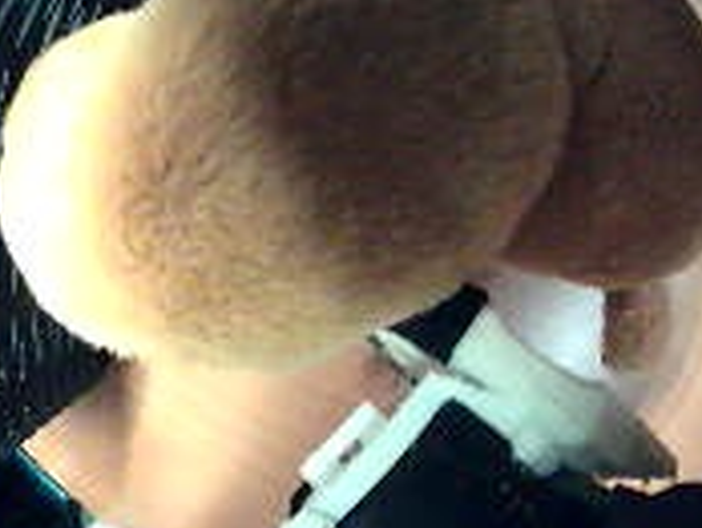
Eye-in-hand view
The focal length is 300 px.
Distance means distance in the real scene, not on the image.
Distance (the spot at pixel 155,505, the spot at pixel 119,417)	77 mm
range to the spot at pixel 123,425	129 mm
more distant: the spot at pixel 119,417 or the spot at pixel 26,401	the spot at pixel 119,417
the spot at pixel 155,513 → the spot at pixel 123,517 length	51 mm
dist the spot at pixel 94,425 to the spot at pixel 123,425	30 mm
